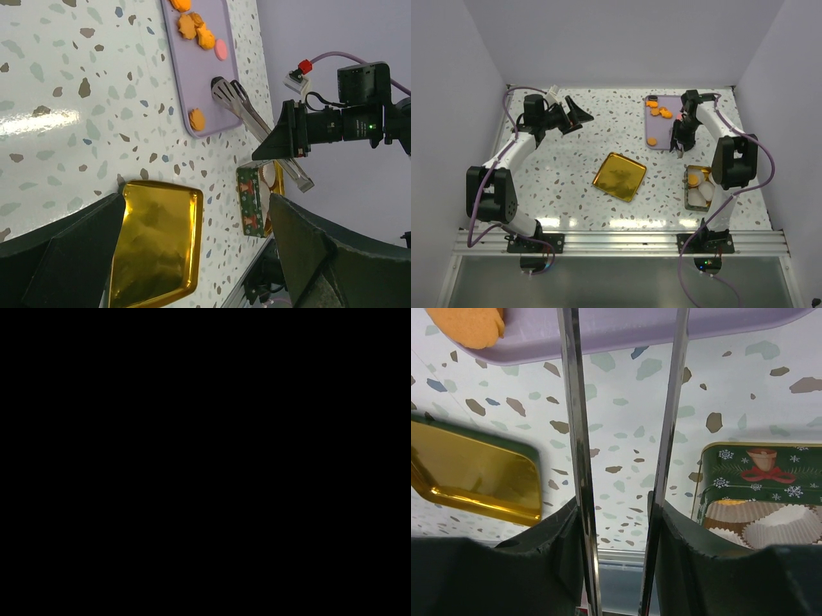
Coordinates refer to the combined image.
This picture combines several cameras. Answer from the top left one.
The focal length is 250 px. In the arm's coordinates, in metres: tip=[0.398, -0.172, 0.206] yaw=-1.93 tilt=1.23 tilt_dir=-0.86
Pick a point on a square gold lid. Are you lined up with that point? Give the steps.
Square gold lid: at (154, 244)
Where the gripper would land if it went straight down: (52, 193)
Gap right in the picture ~ 0.148 m
Gap up in the picture ~ -0.077 m
Picture right, in the arm's axes = (cos(yaw), sin(yaw)) = (cos(-1.93), sin(-1.93)) = (-0.352, -0.936)
Picture up, in the arm's axes = (-sin(yaw), cos(yaw)) = (0.936, -0.352)
Move = gap right * picture right + gap up * picture up = 0.148 * (-0.352, -0.936) + (-0.077) * (0.936, -0.352) = (-0.124, -0.111) m
Target = tip + move = (0.398, -0.172) + (-0.124, -0.111) = (0.274, -0.283) m
Length of the move = sqrt((-0.124)**2 + (-0.111)**2) = 0.166 m
Lined up (within 0.02 m)? 0.166 >= 0.02, so no
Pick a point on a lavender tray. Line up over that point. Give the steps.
Lavender tray: at (183, 77)
Where the gripper would land if it went straight down: (52, 193)
Gap right in the picture ~ 0.197 m
Gap up in the picture ~ 0.202 m
Picture right, in the arm's axes = (cos(yaw), sin(yaw)) = (cos(-1.93), sin(-1.93)) = (-0.352, -0.936)
Picture up, in the arm's axes = (-sin(yaw), cos(yaw)) = (0.936, -0.352)
Move = gap right * picture right + gap up * picture up = 0.197 * (-0.352, -0.936) + 0.202 * (0.936, -0.352) = (0.120, -0.255) m
Target = tip + move = (0.398, -0.172) + (0.120, -0.255) = (0.518, -0.427) m
Length of the move = sqrt(0.120**2 + (-0.255)**2) = 0.282 m
Lined up before the move (within 0.02 m)? 0.282 >= 0.02, so no
